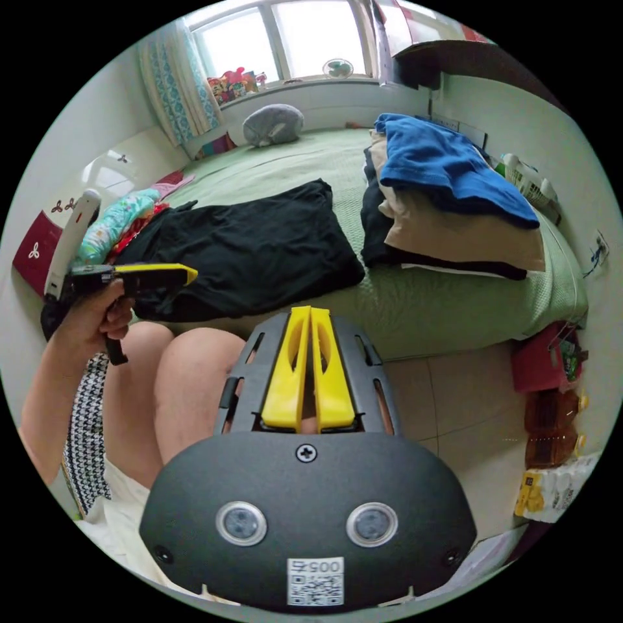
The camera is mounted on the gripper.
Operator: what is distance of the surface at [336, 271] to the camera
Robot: 23 cm
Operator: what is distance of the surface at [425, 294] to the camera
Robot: 22 cm
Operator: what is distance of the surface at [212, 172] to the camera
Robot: 73 cm
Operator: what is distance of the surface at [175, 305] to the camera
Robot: 28 cm
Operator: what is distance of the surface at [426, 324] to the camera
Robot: 23 cm
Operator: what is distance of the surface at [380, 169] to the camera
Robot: 18 cm
